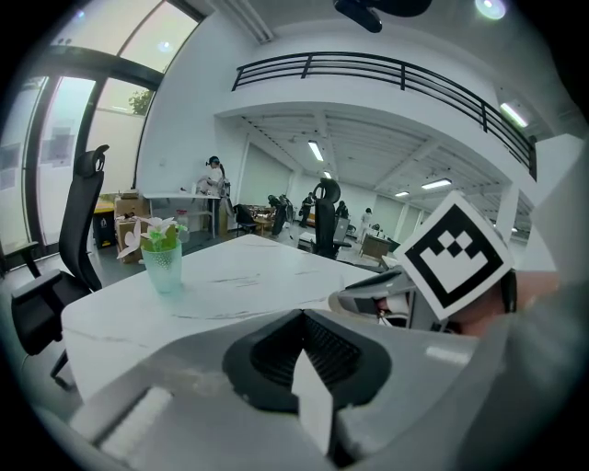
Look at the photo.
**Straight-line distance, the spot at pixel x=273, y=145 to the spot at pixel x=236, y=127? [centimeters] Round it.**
About 150cm apart.

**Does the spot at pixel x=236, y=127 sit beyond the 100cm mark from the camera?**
yes

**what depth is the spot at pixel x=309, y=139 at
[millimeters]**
About 3030mm.

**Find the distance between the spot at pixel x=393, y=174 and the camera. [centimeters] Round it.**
Depth: 317cm.

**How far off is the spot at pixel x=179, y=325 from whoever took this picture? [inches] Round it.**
Around 7in.

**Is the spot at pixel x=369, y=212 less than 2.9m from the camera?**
no

